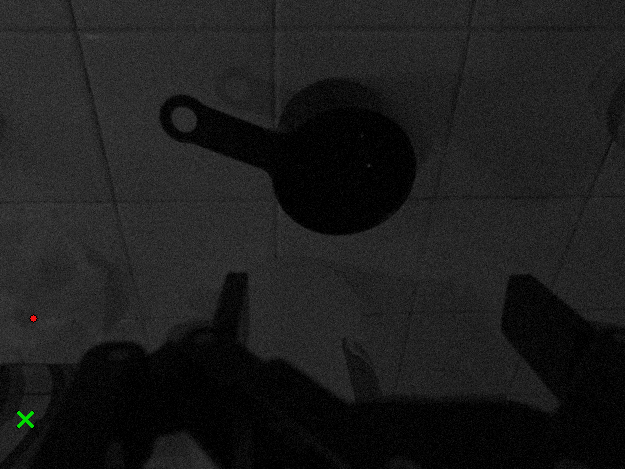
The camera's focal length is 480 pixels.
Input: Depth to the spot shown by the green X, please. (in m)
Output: 0.360 m.
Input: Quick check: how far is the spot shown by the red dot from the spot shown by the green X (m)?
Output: Approximately 0.089 m.
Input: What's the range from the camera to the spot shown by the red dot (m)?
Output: I'd estimate 0.335 m.
